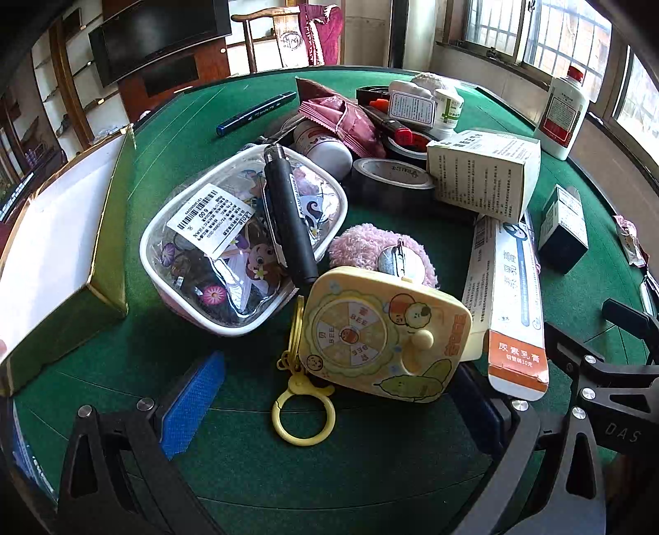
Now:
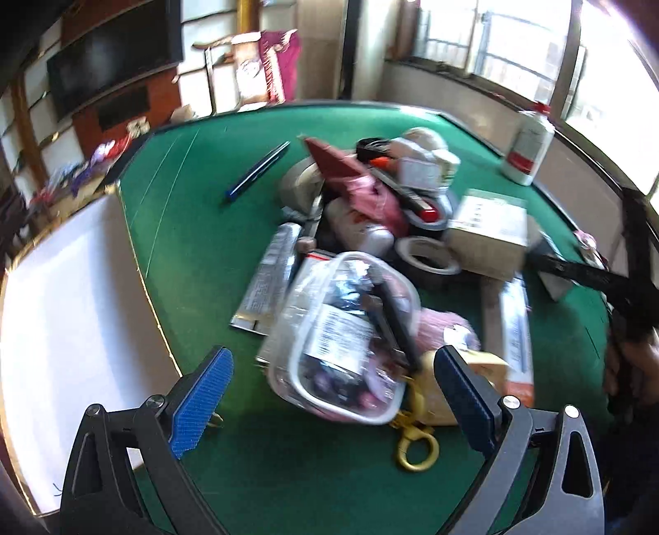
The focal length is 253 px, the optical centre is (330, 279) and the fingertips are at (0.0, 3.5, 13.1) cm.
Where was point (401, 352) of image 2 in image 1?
[279, 247]
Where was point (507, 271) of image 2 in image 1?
[503, 203]
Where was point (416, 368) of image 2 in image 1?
[305, 280]
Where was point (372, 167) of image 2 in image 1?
[369, 107]
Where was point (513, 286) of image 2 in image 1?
[518, 229]
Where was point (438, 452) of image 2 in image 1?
[333, 426]
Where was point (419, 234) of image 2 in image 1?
[393, 158]
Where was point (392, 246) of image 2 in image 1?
[349, 162]
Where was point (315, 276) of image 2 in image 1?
[221, 165]
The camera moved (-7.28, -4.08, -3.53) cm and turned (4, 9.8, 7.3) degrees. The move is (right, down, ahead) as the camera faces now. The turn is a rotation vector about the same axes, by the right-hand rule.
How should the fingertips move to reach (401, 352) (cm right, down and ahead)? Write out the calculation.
In image 1: (279, 247)
Lens distortion: small
Corrected for the turn = (279, 247) rotated by (-4, -9.8, -7.3) degrees = (230, 273)
Disparity in x = 230 − 401 = -171 px
Pixels from centre = 230 − 330 = -100 px
Depth = (focal length × move right − pixels from centre × move ahead) / disparity = (253 × (-7.28) − (-100) × (-3.53)) / (-171) = (-1841.84 − 353) / (-171) = -2194.84 / (-171) = 12.8 cm
Right of the camera ≈ 3.8 cm
Down from the camera ≈ 4.0 cm
Offset = (right, down, depth) − fingertips = (3.8, 4.0, 12.8) − (0.0, 3.5, 13.1) = (3.8, 0.5, -0.3) cm
Between the fingers? maybe
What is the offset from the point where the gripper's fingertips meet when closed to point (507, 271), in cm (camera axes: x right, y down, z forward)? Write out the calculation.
In image 1: (503, 203)
Lens distortion: too large to triangulate
Depth ≈ 17.7 cm
Right of the camera ≈ 15.1 cm
Down from the camera ≈ -0.6 cm
Offset = (right, down, depth) − fingertips = (15.1, -0.6, 17.7) − (0.0, 3.5, 13.1) = (15.1, -4.1, 4.6) cm
Between the fingers? no
